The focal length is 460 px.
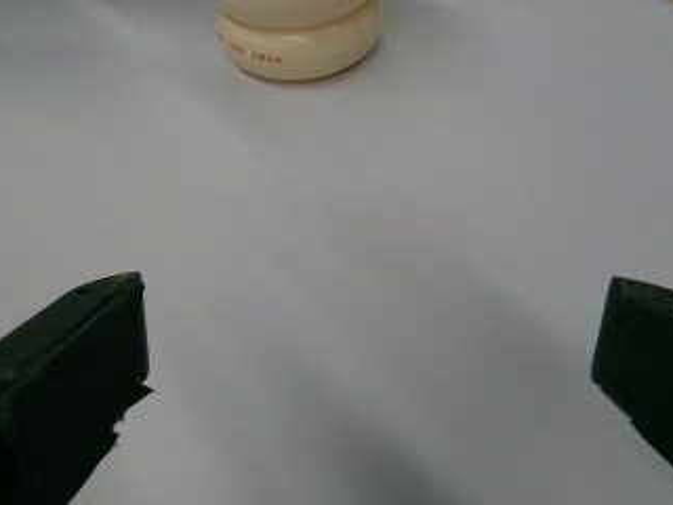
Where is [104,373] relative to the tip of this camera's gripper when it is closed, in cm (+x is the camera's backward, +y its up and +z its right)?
(4.1, -1.3, -4.2)

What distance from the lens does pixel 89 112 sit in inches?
10.57

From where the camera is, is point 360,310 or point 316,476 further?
point 360,310

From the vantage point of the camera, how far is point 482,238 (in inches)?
8.04

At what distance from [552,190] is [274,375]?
0.504 feet

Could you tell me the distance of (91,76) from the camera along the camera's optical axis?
0.290m

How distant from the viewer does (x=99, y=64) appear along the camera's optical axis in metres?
0.298

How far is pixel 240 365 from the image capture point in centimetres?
17.5

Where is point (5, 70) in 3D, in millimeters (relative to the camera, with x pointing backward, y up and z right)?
(-299, 123, -223)

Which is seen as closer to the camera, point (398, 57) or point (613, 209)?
point (613, 209)

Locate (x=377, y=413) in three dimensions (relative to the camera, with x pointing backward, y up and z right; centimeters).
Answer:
(-16.3, -5.7, 1.5)

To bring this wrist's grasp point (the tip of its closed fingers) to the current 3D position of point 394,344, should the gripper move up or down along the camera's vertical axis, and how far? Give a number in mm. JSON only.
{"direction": "down", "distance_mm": 29}

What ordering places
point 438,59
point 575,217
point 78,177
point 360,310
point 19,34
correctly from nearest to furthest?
point 360,310 → point 575,217 → point 78,177 → point 438,59 → point 19,34

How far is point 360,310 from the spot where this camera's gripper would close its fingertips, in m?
0.076

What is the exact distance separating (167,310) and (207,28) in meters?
0.222

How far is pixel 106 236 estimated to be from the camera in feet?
0.702

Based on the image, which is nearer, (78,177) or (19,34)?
(78,177)

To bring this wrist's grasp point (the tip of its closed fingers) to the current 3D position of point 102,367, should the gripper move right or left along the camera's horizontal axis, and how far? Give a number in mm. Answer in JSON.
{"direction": "left", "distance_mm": 43}

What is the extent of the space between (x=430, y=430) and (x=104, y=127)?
237 mm

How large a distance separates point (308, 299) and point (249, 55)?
0.153 metres

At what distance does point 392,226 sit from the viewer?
21.0 cm

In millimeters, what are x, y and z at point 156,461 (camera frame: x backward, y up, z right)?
(-156, -73, -62)

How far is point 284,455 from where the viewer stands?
15.6cm

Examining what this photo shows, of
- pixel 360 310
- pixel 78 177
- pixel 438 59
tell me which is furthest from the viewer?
pixel 438 59

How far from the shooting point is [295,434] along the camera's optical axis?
16.0cm

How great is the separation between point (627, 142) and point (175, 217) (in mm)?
229

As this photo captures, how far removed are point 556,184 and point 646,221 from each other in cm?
4.1
